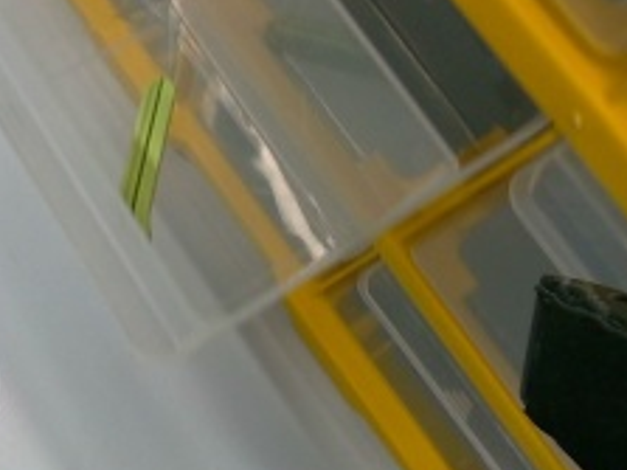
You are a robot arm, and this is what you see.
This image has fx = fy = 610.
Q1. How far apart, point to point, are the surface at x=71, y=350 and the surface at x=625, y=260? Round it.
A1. Around 24 centimeters.

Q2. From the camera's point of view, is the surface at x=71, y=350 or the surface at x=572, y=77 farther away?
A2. My answer is the surface at x=71, y=350.

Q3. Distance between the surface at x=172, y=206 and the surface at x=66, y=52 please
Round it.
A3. About 11 centimeters, straight-line.

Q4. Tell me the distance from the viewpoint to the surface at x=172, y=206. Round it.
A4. Roughly 32 centimeters from the viewpoint.

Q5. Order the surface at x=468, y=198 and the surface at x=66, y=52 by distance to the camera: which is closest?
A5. The nearer one is the surface at x=468, y=198.

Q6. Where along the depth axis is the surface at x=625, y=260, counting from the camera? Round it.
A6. Somewhere near 14 centimeters.

